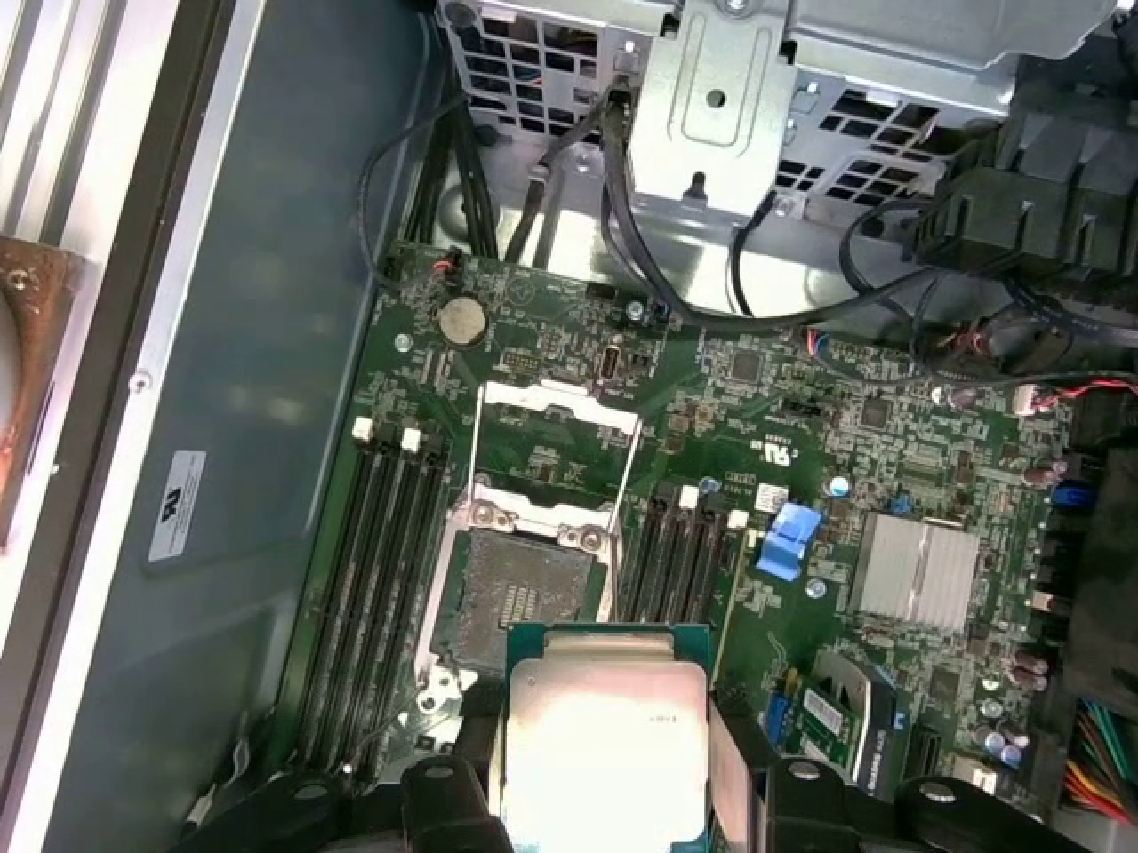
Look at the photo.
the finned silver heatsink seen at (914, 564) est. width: 46 millimetres.
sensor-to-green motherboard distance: 302 millimetres.
